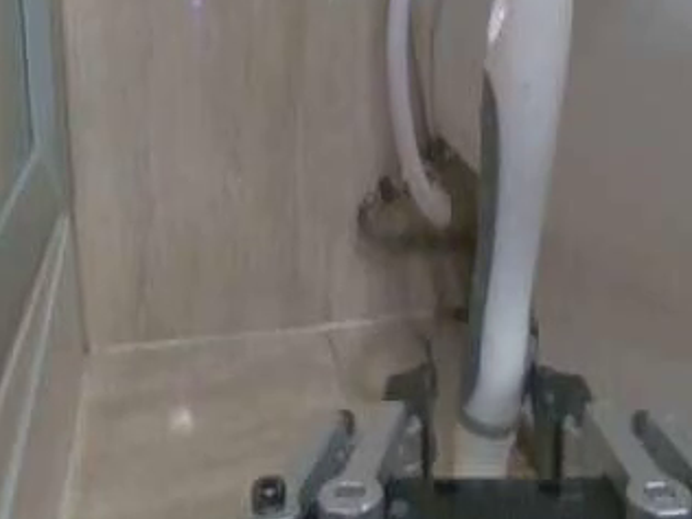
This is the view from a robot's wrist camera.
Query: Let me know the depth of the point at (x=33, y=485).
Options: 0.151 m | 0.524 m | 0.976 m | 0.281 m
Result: 0.524 m
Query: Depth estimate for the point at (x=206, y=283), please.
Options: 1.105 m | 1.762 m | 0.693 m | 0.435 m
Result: 0.693 m
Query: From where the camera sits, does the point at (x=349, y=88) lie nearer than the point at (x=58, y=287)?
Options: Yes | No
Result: No
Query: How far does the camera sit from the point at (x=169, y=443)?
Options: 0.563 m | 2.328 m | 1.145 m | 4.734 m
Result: 0.563 m
